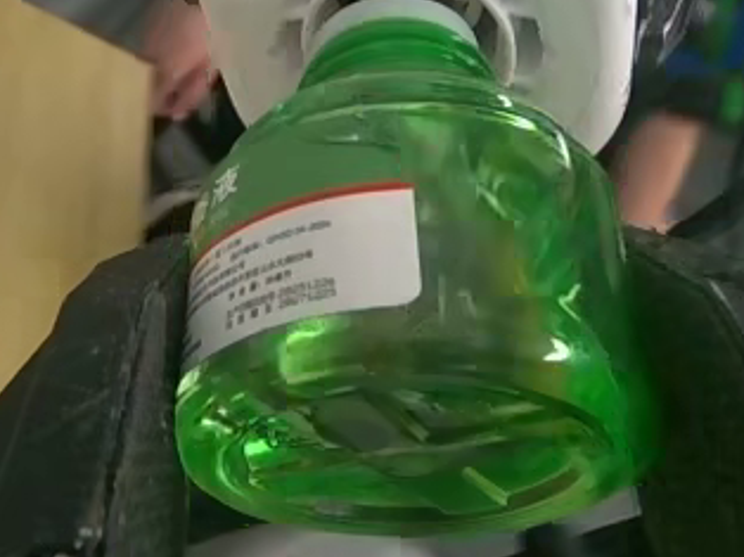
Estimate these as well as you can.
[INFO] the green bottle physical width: 3.7 cm
